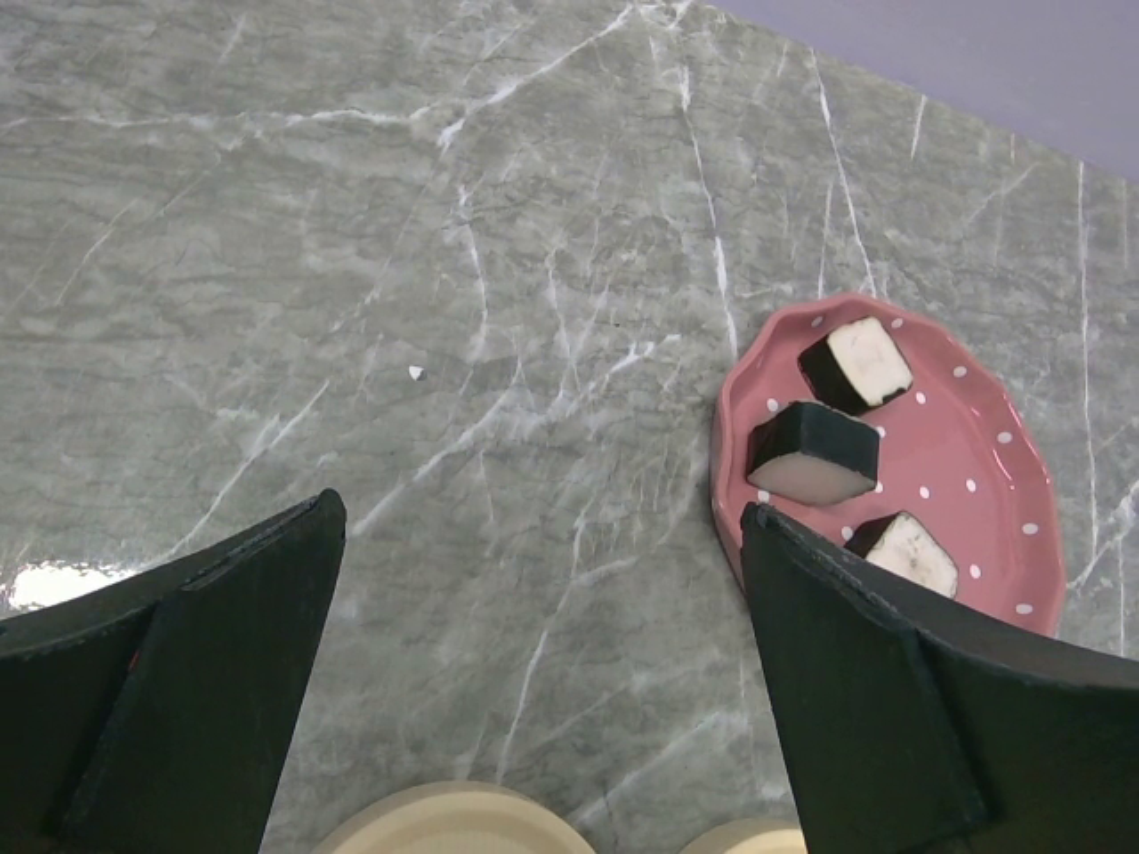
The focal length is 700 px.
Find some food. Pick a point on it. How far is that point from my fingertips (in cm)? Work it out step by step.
Where the fingertips would meet: at (539, 514), depth: about 14.9 cm
Food: at (812, 454), depth: about 26.6 cm
Ahead = object depth - fingertip depth = 26.6 - 14.9 = 11.7 cm
Right of the fingertips: about 10.0 cm
Down from the fingertips: about -0.9 cm
Straight-line distance = sqrt(ahead^2 + right^2 + down^2) = sqrt(11.7^2 + 10.0^2 + (-0.9)^2) = 15.4 cm
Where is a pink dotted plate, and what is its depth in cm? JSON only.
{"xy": [963, 467], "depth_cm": 34.8}
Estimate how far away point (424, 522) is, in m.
0.26
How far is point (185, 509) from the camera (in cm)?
22.8
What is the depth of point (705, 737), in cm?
26.6
